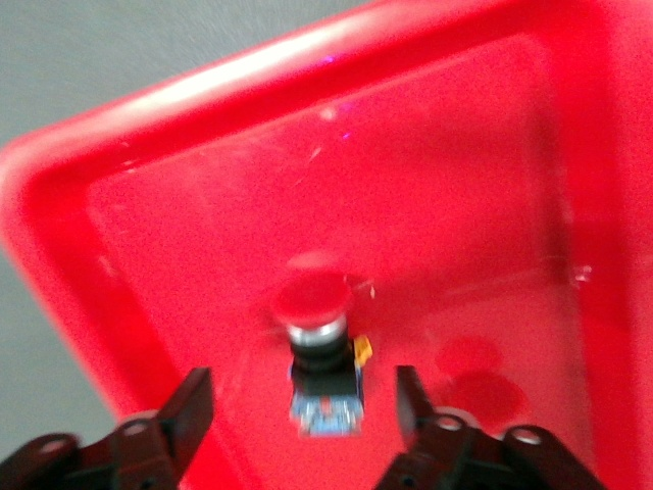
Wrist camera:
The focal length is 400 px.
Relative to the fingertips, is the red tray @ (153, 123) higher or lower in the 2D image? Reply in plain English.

In the 2D image, the red tray @ (153, 123) appears higher than the fingertips.

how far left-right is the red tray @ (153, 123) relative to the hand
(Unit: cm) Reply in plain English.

The left-right offset of the red tray @ (153, 123) with respect to the end effector is 6cm left.

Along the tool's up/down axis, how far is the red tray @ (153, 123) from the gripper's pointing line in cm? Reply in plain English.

In tool coordinates, the vertical delta from the gripper's pointing axis to the red tray @ (153, 123) is 11cm up.

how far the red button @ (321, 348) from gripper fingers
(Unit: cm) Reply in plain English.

The gap from the gripper tips to the red button @ (321, 348) is around 3cm.

